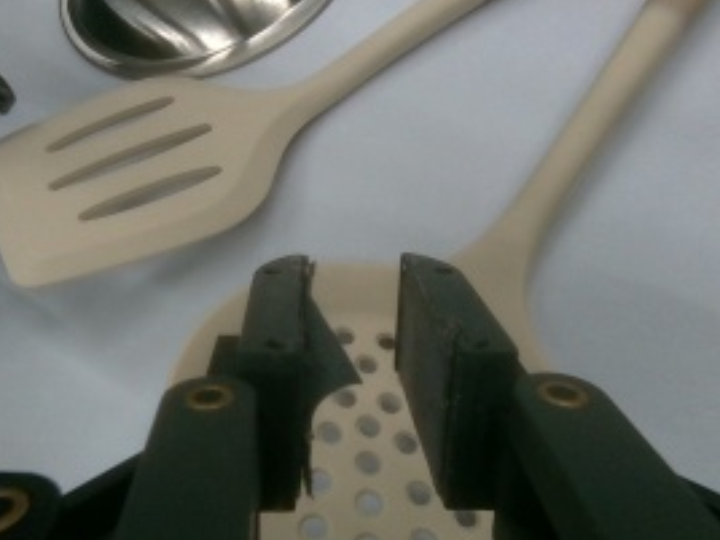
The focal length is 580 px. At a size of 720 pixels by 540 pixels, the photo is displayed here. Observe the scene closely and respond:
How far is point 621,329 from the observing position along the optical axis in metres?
0.182

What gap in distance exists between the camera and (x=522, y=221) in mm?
184

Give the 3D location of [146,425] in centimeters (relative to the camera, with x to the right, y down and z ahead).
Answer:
(-7.3, 5.3, 19.2)

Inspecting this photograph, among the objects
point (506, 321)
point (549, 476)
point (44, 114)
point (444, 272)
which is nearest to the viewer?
point (549, 476)

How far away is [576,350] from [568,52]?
107 mm

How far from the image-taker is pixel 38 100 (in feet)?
0.813

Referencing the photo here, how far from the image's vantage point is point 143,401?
0.195m

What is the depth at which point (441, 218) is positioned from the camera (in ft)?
0.662

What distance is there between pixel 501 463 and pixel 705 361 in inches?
4.90

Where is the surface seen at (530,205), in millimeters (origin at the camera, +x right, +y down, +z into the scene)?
(52, -20, 186)

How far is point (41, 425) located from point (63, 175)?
0.089 meters

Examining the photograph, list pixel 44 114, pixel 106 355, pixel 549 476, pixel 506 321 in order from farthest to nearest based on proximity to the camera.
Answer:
pixel 44 114, pixel 106 355, pixel 506 321, pixel 549 476

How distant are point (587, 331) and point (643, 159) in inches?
2.39

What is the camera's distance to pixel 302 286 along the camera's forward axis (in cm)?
10.1

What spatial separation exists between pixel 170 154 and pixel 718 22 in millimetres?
192

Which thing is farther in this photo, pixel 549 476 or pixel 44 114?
pixel 44 114

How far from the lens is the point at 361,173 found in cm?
21.2

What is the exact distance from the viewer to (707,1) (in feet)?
0.698

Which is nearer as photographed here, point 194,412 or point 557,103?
point 194,412

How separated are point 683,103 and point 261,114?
0.142 meters

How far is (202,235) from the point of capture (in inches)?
7.34

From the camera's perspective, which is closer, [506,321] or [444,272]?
[444,272]

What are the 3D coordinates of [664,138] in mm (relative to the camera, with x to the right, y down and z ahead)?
(98, -43, 199)
